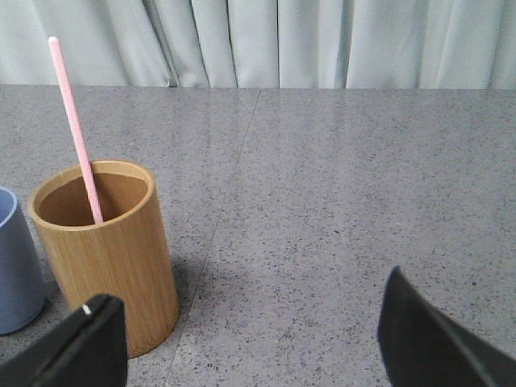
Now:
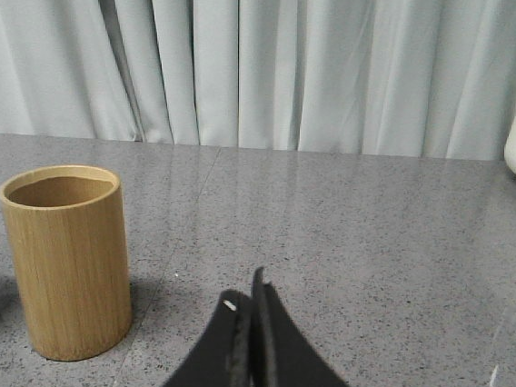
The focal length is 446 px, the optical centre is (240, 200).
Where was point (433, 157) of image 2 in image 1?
[503, 89]
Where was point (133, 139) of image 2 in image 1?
[167, 84]
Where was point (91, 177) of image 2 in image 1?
[123, 173]
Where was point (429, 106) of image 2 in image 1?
[501, 30]
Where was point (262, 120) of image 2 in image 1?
[306, 56]
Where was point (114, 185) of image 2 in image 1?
[148, 187]
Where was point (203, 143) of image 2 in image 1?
[242, 85]
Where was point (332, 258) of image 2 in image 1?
[388, 229]
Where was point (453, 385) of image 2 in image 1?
out of view
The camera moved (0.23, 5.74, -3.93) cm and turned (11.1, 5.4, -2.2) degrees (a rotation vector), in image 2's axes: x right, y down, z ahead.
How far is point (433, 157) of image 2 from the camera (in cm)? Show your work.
In image 1: (503, 89)
Lens distortion: small
Without the rotation = (503, 89) rotated by (-11.1, -5.4, 2.2) degrees = (445, 189)
Shift in y = 189 - 157 = 32 px
Pixels from centre = 189 - 200 = -11 px
Depth = (focal length × move down - pixels from centre × move ahead) / shift = (446 × 5.74 - (-11) × (-3.93)) / 32 = (2560.04 - 43.23) / 32 = 2516.81 / 32 = 78.7 cm
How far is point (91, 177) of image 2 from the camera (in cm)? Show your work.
In image 1: (123, 173)
Lens distortion: small
Without the rotation = (123, 173) rotated by (-11.1, -5.4, 2.2) degrees = (75, 255)
Shift in y = 255 - 177 = 78 px
Pixels from centre = 255 - 200 = 55 px
Depth = (focal length × move down - pixels from centre × move ahead) / shift = (446 × 5.74 - 55 × (-3.93)) / 78 = (2560.04 - (-216.15)) / 78 = 2776.19 / 78 = 35.6 cm
